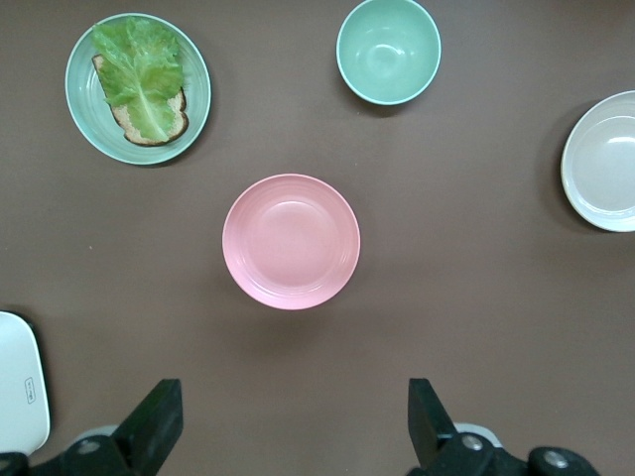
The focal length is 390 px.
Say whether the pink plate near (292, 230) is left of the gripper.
Yes
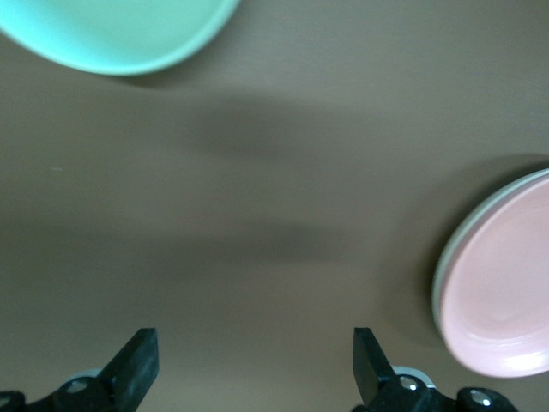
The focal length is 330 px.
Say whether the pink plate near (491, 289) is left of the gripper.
No
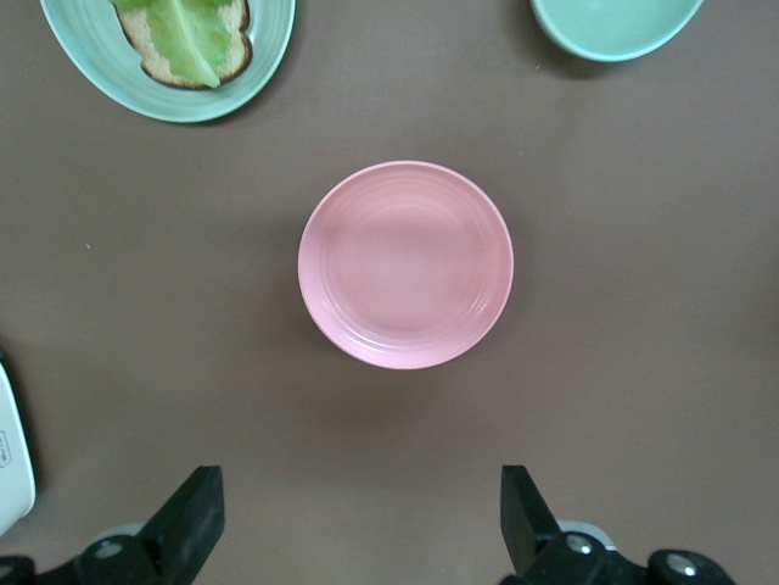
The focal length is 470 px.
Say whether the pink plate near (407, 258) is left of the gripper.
No
